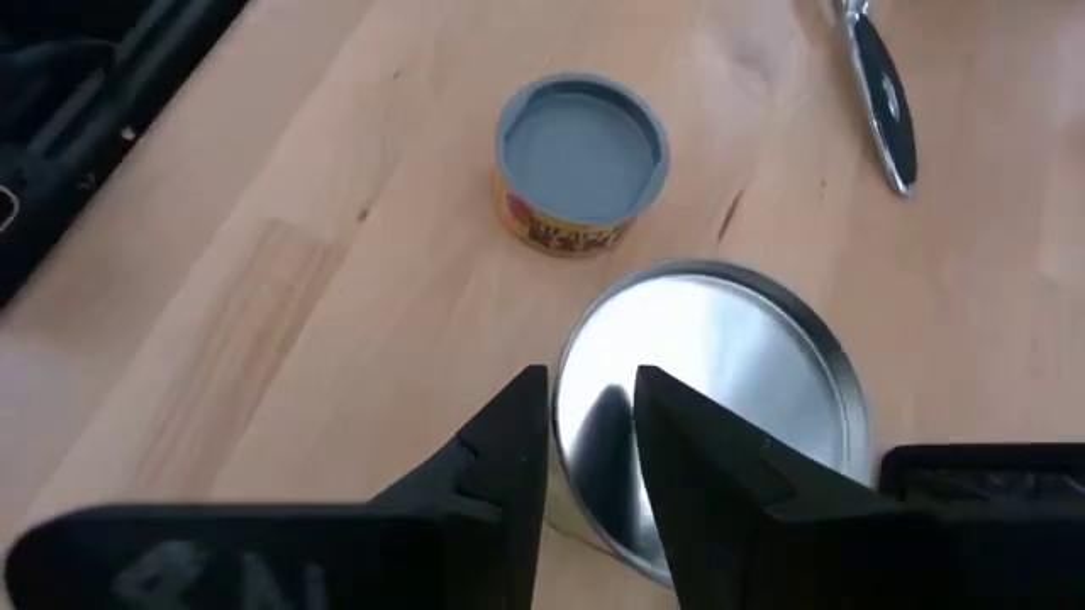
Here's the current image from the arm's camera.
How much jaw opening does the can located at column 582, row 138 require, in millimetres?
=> Looks like 62 mm.
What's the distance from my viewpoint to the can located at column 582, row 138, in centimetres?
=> Approximately 20.8 cm.
